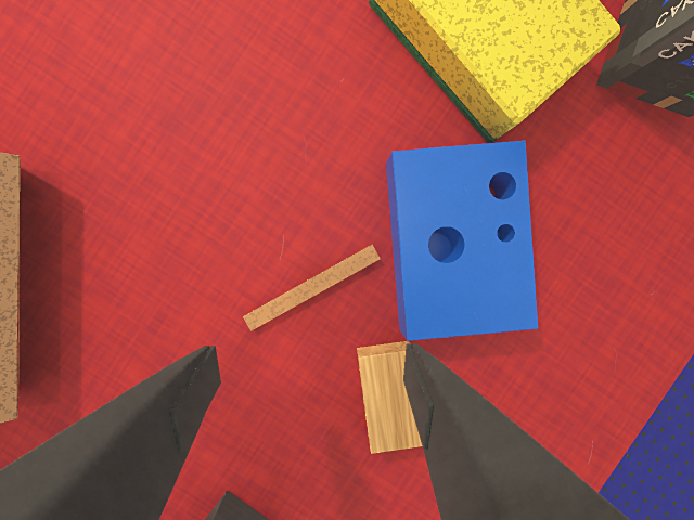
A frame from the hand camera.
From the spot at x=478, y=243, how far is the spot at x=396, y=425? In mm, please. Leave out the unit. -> 110
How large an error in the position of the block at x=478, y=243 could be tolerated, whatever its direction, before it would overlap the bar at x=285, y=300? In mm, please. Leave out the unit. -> 9
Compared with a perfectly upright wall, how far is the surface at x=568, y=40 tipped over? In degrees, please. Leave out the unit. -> 90
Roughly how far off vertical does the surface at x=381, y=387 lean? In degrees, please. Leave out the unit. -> 90
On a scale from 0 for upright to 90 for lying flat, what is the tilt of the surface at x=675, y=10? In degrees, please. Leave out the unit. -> 0
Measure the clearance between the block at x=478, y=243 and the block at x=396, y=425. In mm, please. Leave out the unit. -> 7
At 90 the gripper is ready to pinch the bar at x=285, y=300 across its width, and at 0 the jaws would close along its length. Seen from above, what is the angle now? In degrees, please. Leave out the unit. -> 29
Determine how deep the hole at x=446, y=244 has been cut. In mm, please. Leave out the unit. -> 19
